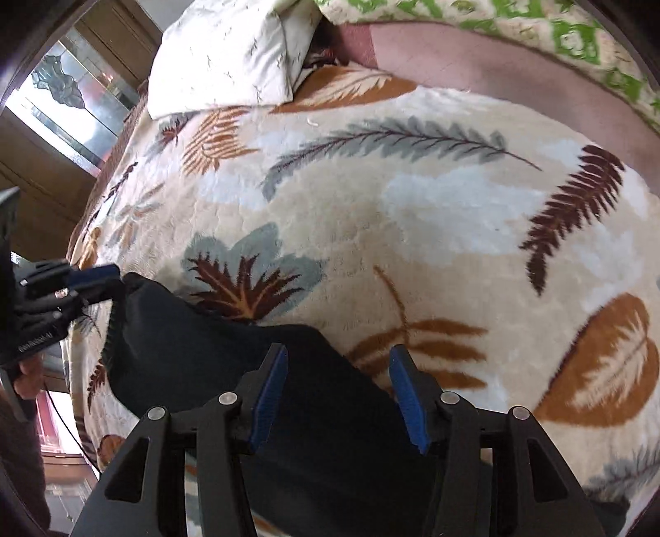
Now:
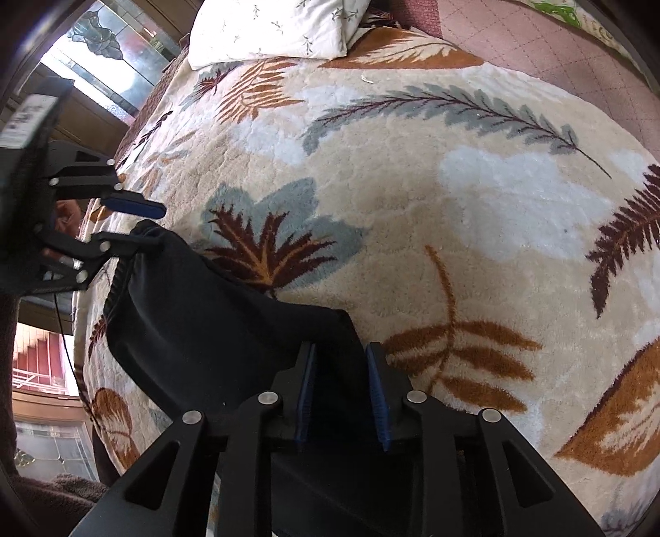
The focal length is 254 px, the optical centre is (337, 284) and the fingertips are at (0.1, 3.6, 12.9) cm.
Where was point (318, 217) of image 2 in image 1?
[283, 256]
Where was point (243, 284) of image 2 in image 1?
[227, 320]
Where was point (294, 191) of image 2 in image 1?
[261, 235]
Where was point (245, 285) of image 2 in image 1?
[229, 321]
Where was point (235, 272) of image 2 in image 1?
[219, 311]
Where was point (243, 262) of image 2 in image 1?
[225, 302]
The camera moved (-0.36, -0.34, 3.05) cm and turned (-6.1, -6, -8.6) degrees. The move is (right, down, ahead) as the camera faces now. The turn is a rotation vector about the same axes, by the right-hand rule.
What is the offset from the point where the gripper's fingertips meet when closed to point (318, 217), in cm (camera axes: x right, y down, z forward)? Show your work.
Same point in image 1: (283, 256)
Lens distortion: small
Corrected for the turn = (283, 256) rotated by (6.1, 6, 8.6) degrees = (316, 223)
Parallax in y = 223 - 217 = 6 px, too small to triangulate
Estimated depth ≈ 16.0 cm
Right of the camera = (x - centre x) * depth / focal length = (318 - 337) * 16.0 / 254 = -1.2 cm
Down from the camera = (y - centre y) * depth / focal length = (217 - 284) * 16.0 / 254 = -4.2 cm
Offset = (right, down, depth) - fingertips = (-1.2, -4.2, 16.0) - (0.1, 3.6, 12.9) = (-1.3, -7.8, 3.1) cm
Would the fingertips close on that exact spot? no
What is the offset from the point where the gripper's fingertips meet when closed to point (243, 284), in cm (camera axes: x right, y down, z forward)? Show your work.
Same point in image 1: (227, 320)
Lens distortion: too large to triangulate
Estimated depth ≈ 15.8 cm
Right of the camera ≈ -6.1 cm
Down from the camera ≈ 0.0 cm
Offset = (right, down, depth) - fingertips = (-6.1, 0.0, 15.8) - (0.1, 3.6, 12.9) = (-6.2, -3.6, 2.9) cm
Would the fingertips close on that exact spot? no
